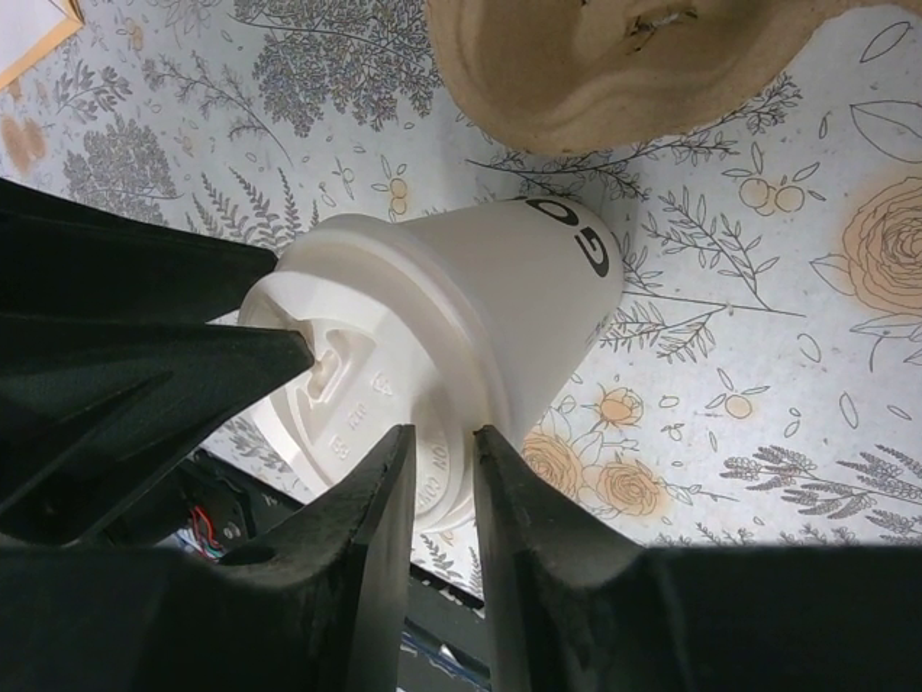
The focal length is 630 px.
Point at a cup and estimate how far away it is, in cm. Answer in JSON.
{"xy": [448, 308], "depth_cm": 14.3}
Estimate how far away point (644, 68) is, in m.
0.16
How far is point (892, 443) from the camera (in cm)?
20.3
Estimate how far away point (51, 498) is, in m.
0.15
